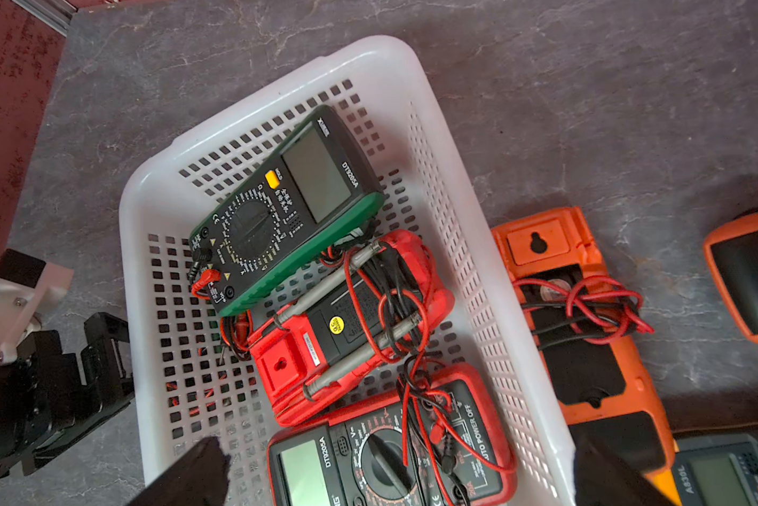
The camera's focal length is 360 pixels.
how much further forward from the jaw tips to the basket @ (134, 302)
around 16 centimetres

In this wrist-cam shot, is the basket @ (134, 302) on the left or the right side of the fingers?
left

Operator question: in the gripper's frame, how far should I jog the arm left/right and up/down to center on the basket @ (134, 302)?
20 centimetres left, then 6 centimetres down

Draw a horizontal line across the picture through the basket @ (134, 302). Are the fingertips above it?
no

